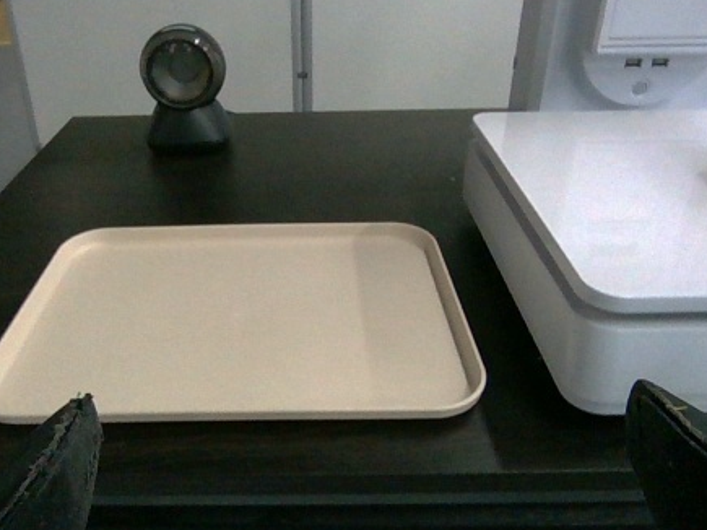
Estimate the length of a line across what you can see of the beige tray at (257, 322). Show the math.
True size ≈ 30.7 cm
Edge pixels: (9, 327), (464, 319)
Size in pixels = √((464 − 9)² + (327 − 319)²) = 455 px
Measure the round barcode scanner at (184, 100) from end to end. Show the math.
True size ≈ 13.6 cm
Edge pixels: (179, 24), (189, 152)
Size in pixels = √((189 − 179)² + (152 − 24)²) = 128 px
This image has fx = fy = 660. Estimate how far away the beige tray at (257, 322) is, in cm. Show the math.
Depth = focal length × true size / size in pixels = 660 × 30.7 / 455 = 44.5 cm
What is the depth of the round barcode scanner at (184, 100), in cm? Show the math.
Depth = focal length × true size / size in pixels = 660 × 13.6 / 128 = 70.1 cm
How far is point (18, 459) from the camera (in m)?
0.082
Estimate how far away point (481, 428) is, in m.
0.367
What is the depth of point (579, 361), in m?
0.343
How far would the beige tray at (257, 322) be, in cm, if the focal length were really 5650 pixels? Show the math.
Depth = focal length × true size / size in pixels = 5650 × 30.7 / 455 = 381.2 cm
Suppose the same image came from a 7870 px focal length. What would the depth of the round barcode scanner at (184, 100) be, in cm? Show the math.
Depth = focal length × true size / size in pixels = 7870 × 13.6 / 128 = 836.2 cm
